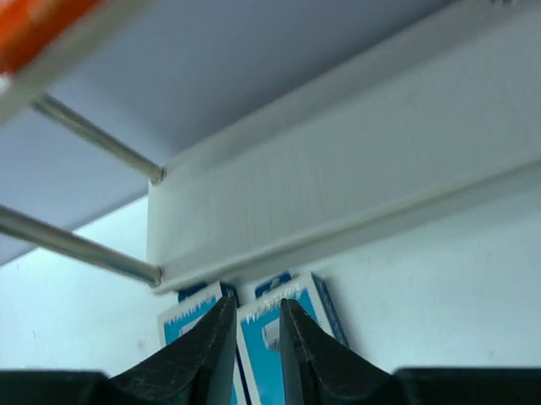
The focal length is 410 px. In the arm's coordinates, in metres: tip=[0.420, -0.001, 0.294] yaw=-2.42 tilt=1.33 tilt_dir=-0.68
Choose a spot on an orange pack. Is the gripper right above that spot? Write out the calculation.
Orange pack: pixel (4, 33)
Going straight down, the gripper lands at: (416, 368)
Gap right in the picture: about -0.097 m
Gap up in the picture: about 0.131 m
Picture right, in the arm's axes = (cos(yaw), sin(yaw)) = (cos(-2.42), sin(-2.42)) = (-0.751, -0.661)
Picture up, in the arm's axes = (-sin(yaw), cos(yaw)) = (0.661, -0.751)
Move = gap right * picture right + gap up * picture up = -0.097 * (-0.751, -0.661) + 0.131 * (0.661, -0.751) = (0.159, -0.034) m
New position = tip + move = (0.420, -0.001) + (0.159, -0.034) = (0.579, -0.035) m
Length of the move = sqrt(0.159^2 + (-0.034)^2) = 0.163 m
Lined up (within 0.02 m)? 0.163 >= 0.02, so no
